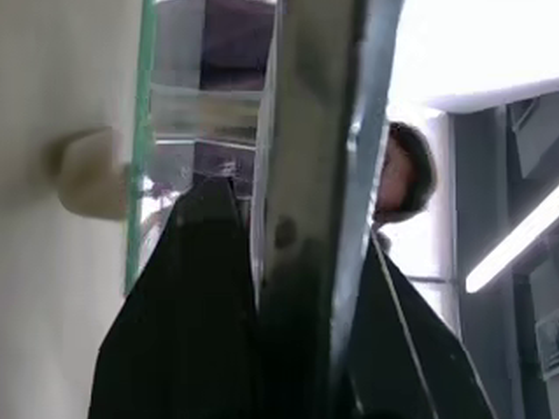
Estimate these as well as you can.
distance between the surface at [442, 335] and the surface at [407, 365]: 0.007 meters
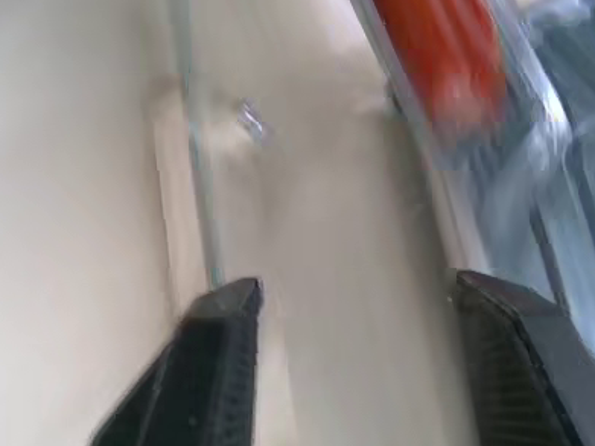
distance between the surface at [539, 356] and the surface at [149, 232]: 0.146 meters
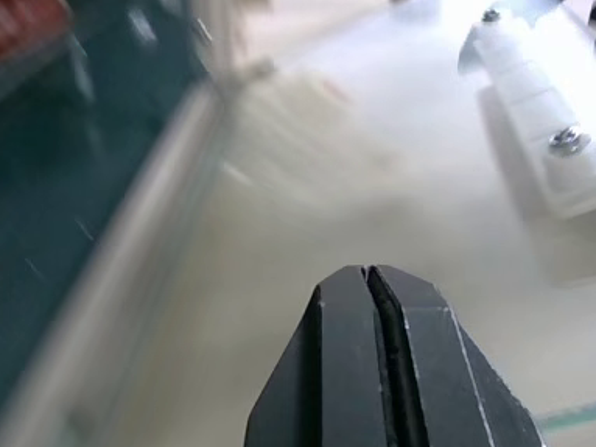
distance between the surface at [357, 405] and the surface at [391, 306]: 0.018 meters
